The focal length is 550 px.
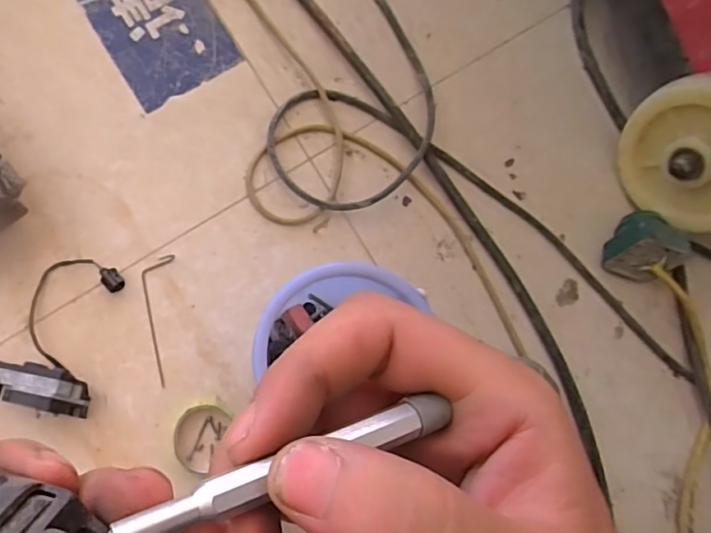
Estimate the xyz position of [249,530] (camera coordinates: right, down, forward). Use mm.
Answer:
(-22, 54, 104)

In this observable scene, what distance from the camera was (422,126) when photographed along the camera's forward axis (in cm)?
78.3

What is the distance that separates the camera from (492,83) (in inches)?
33.13

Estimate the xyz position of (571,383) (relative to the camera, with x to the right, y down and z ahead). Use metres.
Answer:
(0.283, 0.164, 0.788)

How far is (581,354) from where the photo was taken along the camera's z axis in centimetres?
81.9

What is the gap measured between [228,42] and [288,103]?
11.2 cm

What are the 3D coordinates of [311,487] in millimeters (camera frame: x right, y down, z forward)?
(-9, 42, 100)

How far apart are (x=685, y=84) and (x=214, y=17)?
1.913 feet

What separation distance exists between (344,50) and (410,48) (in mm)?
92

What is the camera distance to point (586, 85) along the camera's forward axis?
882mm

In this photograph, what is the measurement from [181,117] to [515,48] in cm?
47.5

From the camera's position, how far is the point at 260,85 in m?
0.746

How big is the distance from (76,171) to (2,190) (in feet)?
0.421

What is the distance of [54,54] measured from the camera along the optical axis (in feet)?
2.203

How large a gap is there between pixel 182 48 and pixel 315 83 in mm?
177

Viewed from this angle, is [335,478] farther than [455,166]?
No

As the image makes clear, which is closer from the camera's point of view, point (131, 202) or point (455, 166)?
point (131, 202)

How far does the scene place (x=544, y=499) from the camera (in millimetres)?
123

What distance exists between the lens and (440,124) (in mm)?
816

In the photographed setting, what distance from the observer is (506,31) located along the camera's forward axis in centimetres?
86.9

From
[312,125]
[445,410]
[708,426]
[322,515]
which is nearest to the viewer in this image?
[322,515]

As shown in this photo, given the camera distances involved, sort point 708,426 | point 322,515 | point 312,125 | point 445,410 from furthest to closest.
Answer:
point 708,426 > point 312,125 > point 445,410 > point 322,515

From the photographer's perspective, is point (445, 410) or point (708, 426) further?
point (708, 426)
